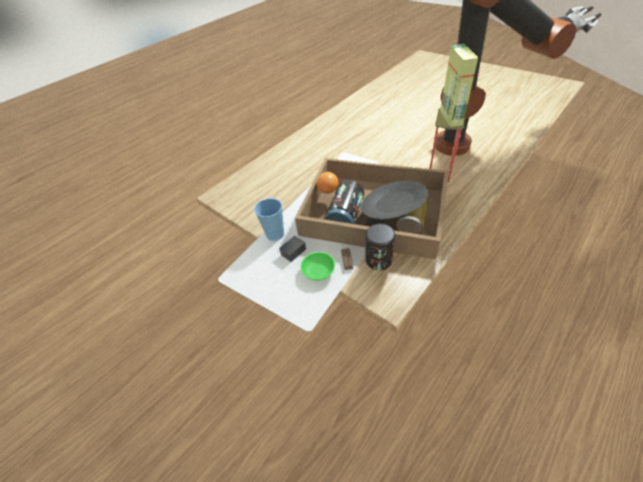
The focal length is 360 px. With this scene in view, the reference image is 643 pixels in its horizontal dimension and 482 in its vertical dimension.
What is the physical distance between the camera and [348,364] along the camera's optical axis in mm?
1516

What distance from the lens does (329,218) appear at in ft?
3.354

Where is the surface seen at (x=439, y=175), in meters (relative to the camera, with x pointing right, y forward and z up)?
(0.367, 1.104, 0.204)

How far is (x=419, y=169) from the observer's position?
1.114 meters

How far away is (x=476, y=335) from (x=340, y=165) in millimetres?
977

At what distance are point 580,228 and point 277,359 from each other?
5.654 feet

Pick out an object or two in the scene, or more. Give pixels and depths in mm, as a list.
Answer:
- plate (394,199): 1039 mm
- bowl (317,265): 979 mm
- block (292,248): 993 mm
- can (380,247): 881 mm

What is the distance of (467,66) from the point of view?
90.1cm

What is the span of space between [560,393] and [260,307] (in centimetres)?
129.8

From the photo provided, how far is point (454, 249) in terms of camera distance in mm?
981

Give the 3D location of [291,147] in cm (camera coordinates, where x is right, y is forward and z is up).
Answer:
(-11.6, 139.7, 36.9)

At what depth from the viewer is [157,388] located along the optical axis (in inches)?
59.68

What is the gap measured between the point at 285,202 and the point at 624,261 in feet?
5.632

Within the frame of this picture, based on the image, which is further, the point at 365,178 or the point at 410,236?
the point at 365,178

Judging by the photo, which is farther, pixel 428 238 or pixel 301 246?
pixel 301 246

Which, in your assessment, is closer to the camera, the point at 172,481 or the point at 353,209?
the point at 353,209

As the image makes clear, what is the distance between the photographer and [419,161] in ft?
4.151

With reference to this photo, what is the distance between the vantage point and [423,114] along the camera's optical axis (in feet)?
4.841
